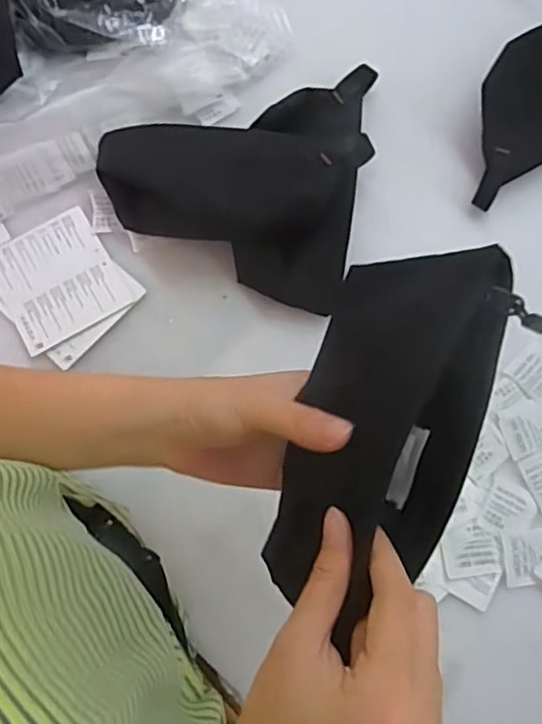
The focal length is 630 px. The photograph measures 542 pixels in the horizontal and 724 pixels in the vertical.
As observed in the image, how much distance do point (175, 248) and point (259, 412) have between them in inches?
9.90

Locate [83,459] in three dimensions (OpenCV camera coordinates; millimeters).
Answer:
(-105, 55, 359)

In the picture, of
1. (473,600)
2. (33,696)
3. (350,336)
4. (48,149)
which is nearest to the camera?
(33,696)

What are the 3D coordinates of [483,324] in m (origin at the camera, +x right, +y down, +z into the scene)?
(0.090, -0.016, 0.263)

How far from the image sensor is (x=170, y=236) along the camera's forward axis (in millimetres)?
499

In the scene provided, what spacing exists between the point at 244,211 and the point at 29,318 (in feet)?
0.630

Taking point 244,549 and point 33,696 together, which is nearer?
point 33,696

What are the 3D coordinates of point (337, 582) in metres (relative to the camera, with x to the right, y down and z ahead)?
(0.029, 0.093, 0.263)

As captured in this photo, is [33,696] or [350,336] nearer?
[33,696]

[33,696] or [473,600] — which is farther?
[473,600]

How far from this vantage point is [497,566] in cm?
45.1

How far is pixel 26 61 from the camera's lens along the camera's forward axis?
1.832 ft

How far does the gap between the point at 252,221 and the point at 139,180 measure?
0.322 feet

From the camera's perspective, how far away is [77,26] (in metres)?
0.541

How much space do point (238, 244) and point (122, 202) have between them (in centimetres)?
10.2

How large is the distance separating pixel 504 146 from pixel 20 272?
1.349 ft

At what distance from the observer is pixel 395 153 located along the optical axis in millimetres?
537

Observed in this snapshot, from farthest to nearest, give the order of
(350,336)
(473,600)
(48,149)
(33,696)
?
(48,149) > (473,600) > (350,336) > (33,696)

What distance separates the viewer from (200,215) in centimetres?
48.9

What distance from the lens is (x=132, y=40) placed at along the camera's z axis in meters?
0.540

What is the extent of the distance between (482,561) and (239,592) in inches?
7.11

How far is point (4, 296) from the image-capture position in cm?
51.3

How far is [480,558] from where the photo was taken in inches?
17.82
